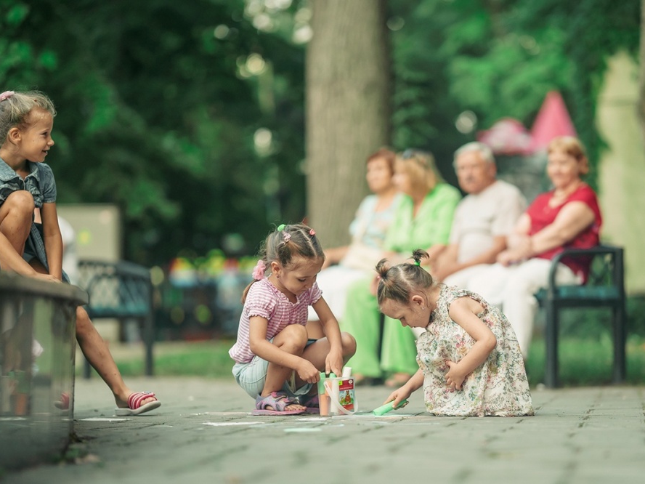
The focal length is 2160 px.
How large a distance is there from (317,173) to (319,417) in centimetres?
1109

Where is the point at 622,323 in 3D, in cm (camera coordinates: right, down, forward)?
(233, 63, 1671)

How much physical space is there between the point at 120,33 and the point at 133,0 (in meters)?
1.66

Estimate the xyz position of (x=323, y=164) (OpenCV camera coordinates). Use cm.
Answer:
(1, -80, 2237)

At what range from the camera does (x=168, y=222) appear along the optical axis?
46.0m

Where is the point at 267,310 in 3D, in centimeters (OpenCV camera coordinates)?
(-30, 38, 1190)

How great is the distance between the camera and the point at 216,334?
55955 millimetres

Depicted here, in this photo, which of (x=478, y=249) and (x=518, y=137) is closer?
(x=478, y=249)

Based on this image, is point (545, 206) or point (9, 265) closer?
point (9, 265)

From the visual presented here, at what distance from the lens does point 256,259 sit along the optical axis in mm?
66070

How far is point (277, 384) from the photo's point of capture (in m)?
12.2

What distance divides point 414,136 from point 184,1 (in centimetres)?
1279

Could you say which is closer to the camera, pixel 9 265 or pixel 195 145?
pixel 9 265

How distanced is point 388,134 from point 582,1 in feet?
38.0

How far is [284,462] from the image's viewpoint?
25.4 ft

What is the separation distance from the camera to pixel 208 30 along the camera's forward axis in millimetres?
37449

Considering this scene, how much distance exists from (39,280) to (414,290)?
3.72m

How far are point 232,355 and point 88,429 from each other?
205 centimetres

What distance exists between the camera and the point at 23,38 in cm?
2511

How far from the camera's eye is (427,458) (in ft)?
25.9

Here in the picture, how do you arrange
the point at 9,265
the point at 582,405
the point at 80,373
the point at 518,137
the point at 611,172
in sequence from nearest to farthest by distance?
1. the point at 9,265
2. the point at 582,405
3. the point at 80,373
4. the point at 611,172
5. the point at 518,137

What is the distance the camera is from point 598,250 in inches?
636

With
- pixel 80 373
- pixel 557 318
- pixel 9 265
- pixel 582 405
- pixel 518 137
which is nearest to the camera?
pixel 9 265
